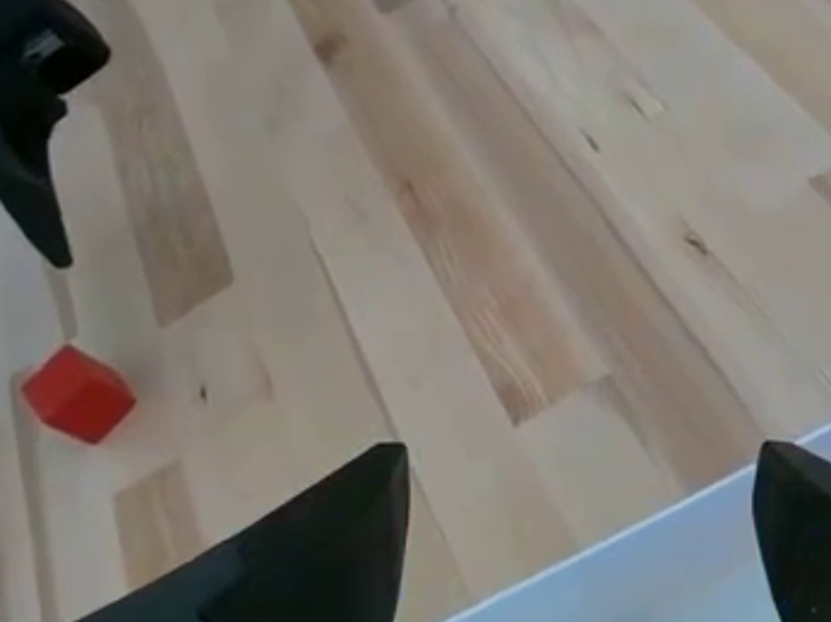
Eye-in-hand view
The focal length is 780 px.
which way to nudge the arm for the red bar block at [78, 392], left or right
Reply in plain English. To center on the red bar block at [78, 392], the arm must translate left.
Give the depth of the red bar block at [78, 392] relative to the camera. Reply in plain English. Seen from the camera, the red bar block at [78, 392] lies at a depth of 0.35 m.
